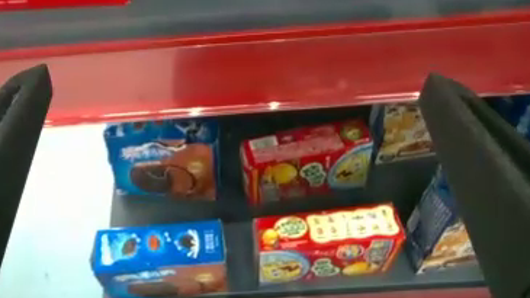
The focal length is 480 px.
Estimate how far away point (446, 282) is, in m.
0.491
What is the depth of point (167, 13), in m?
0.211
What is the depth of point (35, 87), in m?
0.115
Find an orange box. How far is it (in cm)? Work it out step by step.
Pixel: (321, 244)
Edge pixels: (258, 252), (404, 236)
Span in the image = √((404 − 258)² + (252 − 236)²) = 147 px
True span ≈ 14.4 cm
Depth = focal length × true span ÷ span in the image = 480 × 14.4 ÷ 147 = 47.0 cm
